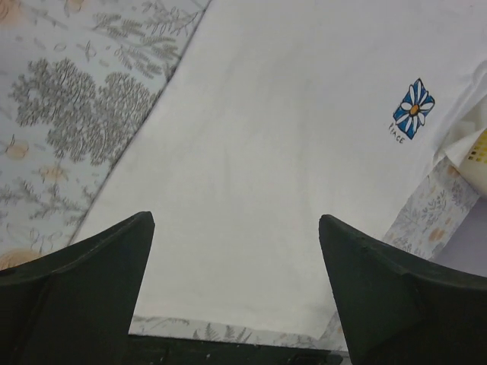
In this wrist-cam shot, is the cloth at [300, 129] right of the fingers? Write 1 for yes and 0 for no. 1
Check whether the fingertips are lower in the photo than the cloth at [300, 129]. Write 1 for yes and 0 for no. 1
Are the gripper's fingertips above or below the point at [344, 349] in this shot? above
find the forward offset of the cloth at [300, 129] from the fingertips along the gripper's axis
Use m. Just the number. 0.193
